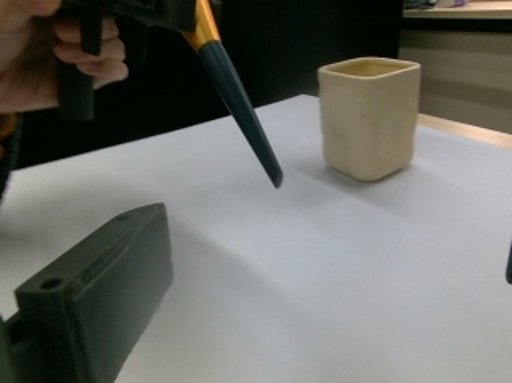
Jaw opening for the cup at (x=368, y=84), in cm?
9.3
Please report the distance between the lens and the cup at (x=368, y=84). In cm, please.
30.4
